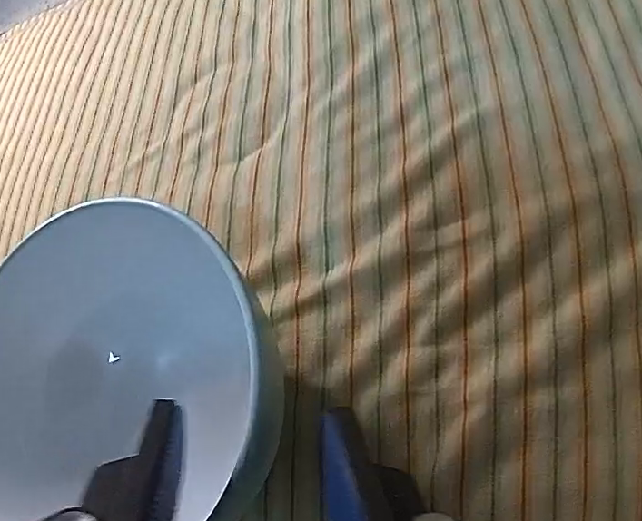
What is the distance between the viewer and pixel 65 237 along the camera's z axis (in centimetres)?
15.4

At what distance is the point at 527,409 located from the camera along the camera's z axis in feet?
0.49

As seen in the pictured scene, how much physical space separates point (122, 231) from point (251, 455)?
76 mm

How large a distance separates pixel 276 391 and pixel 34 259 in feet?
0.29

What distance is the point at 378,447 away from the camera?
15.9 centimetres

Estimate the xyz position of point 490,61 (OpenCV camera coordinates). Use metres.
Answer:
(0.064, -0.073, 0.192)

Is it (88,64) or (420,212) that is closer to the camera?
(420,212)

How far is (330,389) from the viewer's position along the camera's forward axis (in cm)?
17.0

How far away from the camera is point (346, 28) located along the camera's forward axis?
0.22 meters

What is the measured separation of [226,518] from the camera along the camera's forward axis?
11.1 cm

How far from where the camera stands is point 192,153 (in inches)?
8.67

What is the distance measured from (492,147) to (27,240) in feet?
0.50

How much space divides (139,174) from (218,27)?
0.267ft

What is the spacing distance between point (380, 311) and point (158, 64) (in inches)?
6.45

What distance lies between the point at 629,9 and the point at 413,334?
153mm

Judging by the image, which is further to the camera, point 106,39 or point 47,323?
point 106,39

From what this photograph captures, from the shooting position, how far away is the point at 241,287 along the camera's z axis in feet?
0.41

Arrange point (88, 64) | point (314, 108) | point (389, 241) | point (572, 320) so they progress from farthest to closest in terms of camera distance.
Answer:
point (88, 64) → point (314, 108) → point (389, 241) → point (572, 320)

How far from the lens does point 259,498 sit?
0.16 meters

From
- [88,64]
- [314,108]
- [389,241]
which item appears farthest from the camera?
[88,64]

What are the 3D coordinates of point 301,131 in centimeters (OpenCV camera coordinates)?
(-0.7, -4.8, 20.6)

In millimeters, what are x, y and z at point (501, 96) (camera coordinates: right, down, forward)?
(65, -58, 185)

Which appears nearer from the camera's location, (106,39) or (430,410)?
(430,410)
